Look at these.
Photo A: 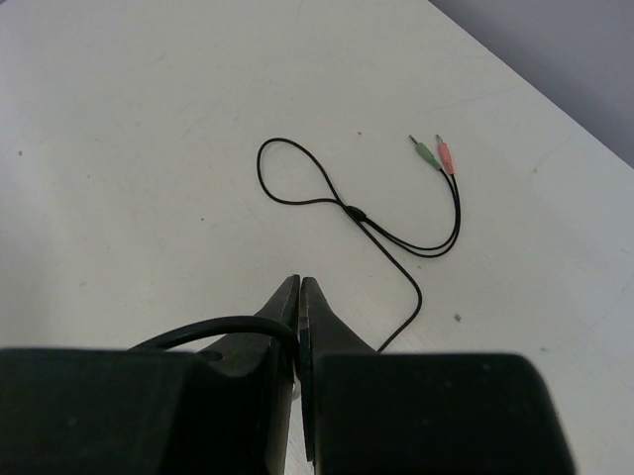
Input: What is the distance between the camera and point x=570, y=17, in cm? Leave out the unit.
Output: 32.9
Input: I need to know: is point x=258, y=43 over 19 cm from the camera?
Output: Yes
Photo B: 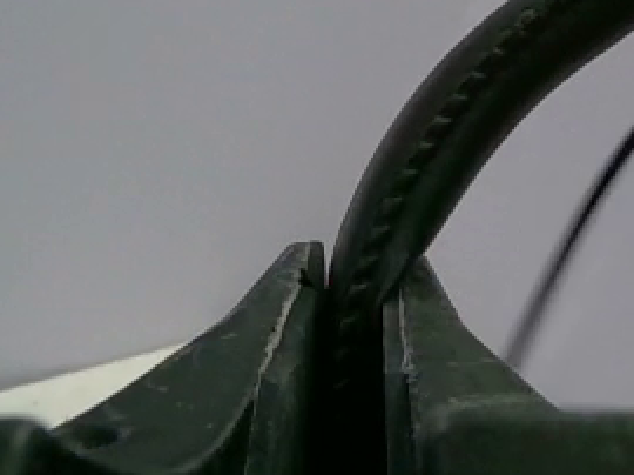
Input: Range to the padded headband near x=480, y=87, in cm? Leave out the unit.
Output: 12.2
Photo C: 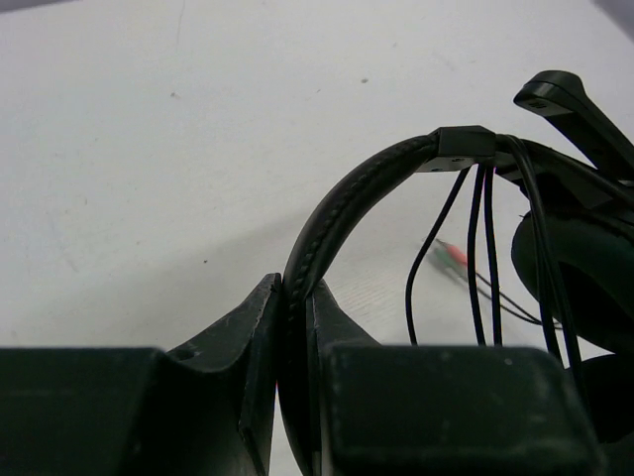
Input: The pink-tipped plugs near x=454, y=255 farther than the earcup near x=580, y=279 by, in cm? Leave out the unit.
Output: 21.9
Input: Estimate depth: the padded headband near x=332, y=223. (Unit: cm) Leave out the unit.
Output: 12.7
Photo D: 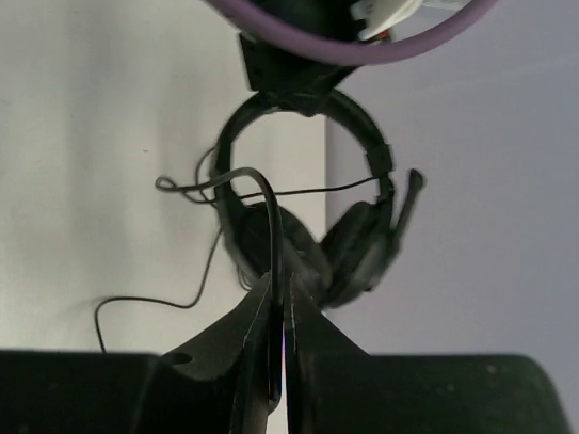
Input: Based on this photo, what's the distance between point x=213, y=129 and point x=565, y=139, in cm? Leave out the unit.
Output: 46.0
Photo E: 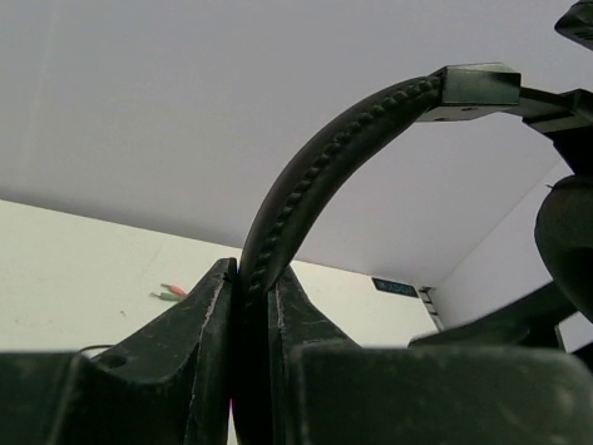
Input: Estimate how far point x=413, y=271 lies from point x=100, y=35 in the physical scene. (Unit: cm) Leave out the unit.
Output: 71.9
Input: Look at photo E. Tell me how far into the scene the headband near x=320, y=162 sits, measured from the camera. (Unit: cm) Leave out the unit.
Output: 12.5
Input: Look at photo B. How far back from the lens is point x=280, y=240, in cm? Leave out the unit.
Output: 92.1
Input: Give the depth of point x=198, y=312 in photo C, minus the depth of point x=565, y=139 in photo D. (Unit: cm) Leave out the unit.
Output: -19.9
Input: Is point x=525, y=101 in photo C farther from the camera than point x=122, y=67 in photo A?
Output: No
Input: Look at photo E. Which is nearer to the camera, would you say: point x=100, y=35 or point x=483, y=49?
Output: point x=100, y=35
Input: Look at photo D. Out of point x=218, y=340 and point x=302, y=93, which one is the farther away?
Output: point x=302, y=93
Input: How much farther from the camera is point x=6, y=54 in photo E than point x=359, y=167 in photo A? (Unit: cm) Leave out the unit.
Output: 16.0
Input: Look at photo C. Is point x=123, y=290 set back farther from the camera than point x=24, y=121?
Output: No
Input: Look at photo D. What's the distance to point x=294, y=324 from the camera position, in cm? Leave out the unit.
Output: 9.2
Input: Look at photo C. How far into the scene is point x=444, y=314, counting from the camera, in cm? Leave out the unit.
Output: 35.2
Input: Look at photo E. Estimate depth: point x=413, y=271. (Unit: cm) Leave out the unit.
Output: 101.1
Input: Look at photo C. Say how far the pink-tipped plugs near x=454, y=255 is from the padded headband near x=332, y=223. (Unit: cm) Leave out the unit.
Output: 28.4
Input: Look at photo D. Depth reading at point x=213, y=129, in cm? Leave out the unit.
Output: 57.7
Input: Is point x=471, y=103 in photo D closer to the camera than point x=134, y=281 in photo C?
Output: No
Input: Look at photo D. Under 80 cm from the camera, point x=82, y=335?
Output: Yes
